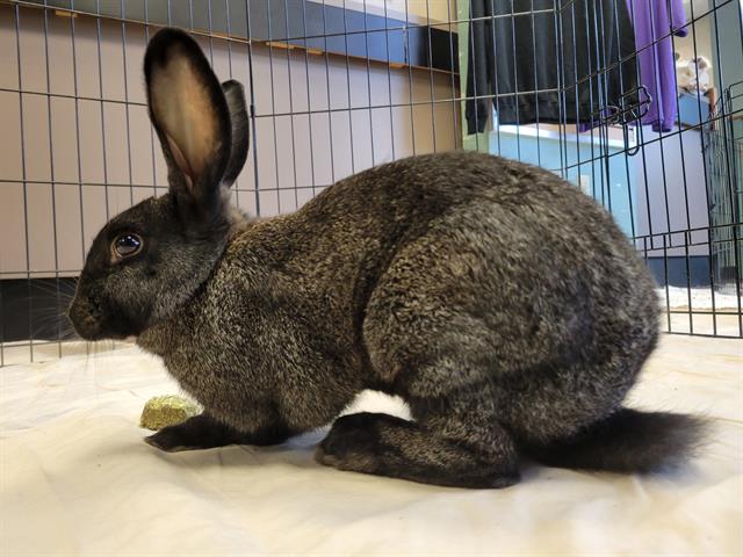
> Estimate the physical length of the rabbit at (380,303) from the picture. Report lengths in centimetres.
39.1
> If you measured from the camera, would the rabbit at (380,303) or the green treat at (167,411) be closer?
rabbit
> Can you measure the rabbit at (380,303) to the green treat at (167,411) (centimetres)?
24.2
